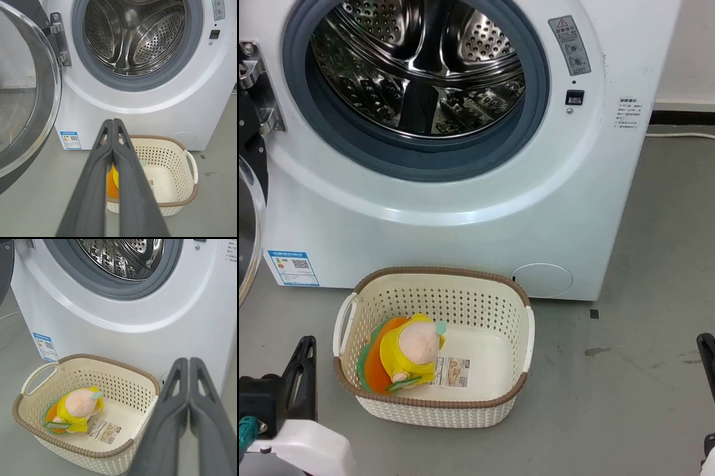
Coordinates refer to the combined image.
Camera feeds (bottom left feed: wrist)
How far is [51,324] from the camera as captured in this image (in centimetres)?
75.3

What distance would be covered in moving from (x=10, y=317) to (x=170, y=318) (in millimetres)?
930

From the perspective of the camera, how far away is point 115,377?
688mm

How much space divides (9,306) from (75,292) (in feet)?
2.61

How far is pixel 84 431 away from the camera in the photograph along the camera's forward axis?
630 millimetres

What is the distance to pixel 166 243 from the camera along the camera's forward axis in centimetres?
43.9

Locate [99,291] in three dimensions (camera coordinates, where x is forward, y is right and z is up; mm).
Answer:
(607, -45, 161)

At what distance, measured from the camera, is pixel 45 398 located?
2.226ft

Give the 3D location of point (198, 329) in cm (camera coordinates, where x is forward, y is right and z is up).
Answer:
(49.3, 16.9, 6.0)

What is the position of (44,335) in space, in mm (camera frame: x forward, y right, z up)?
(806, -217, 69)

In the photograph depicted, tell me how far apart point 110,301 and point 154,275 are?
0.480 feet

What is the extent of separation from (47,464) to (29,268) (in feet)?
1.59

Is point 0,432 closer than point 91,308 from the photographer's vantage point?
No

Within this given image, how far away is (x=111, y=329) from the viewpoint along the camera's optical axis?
63.6cm

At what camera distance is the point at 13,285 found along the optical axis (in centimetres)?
72.9

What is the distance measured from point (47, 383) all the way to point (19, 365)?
0.33 m

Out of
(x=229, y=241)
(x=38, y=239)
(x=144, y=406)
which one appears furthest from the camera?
(x=144, y=406)

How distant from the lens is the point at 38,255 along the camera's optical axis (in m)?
0.64

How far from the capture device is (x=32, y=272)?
661 millimetres

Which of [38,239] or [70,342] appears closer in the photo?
[38,239]

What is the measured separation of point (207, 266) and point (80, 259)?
13.18 inches

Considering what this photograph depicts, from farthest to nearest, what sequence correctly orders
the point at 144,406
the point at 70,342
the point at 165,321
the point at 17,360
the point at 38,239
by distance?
1. the point at 17,360
2. the point at 70,342
3. the point at 144,406
4. the point at 38,239
5. the point at 165,321

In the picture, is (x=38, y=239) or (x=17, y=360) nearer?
(x=38, y=239)
